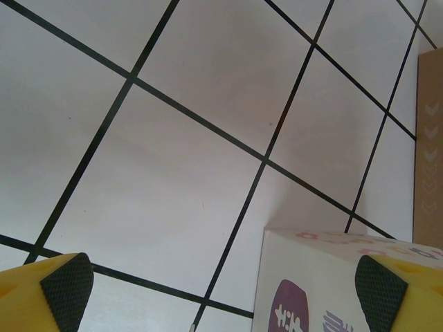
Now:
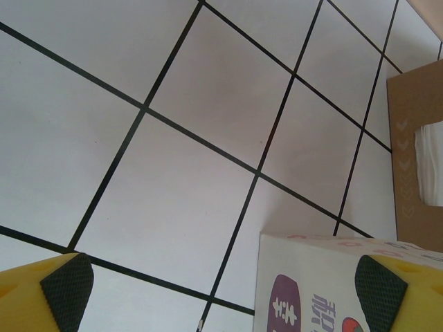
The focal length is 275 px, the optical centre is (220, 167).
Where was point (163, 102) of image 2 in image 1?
[155, 71]
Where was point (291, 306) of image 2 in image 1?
[297, 318]
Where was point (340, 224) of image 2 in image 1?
[354, 219]
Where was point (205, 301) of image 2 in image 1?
[199, 304]
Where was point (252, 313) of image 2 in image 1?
[251, 316]
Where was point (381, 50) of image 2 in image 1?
[416, 19]
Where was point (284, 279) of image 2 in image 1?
[290, 286]
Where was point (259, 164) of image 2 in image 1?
[267, 149]
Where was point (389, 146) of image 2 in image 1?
[413, 133]
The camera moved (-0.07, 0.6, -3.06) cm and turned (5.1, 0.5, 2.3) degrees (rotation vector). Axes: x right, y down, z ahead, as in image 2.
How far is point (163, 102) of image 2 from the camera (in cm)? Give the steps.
Match in image 1: (155, 71)
Lens distortion: small
Without the rotation = (155, 71) rotated by (-5.1, -0.5, -2.3) degrees = (151, 100)
Parallax in x = 151 − 163 = -12 px
Pixels from centre = 151 − 220 = -69 px
Depth = (focal length × move right − pixels from centre × move ahead) ÷ parallax = (275 × (-0.07) − (-69) × (-3.06)) ÷ (-12) = (-19.25 − 211.14) ÷ (-12) = -230.39 ÷ (-12) = 19.2 cm
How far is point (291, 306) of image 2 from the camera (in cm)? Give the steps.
Match in image 1: (297, 318)
Lens distortion: small
Without the rotation = (297, 318) rotated by (-5.1, -0.5, -2.3) degrees = (305, 348)
Parallax in y = 348 − 306 = 42 px
Pixels from centre = 348 − 167 = 181 px
Depth = (focal length × move down − pixels from centre × move ahead) ÷ parallax = (275 × 0.6 − 181 × (-3.06)) ÷ 42 = (165 − (-553.86)) ÷ 42 = 718.86 ÷ 42 = 17.1 cm
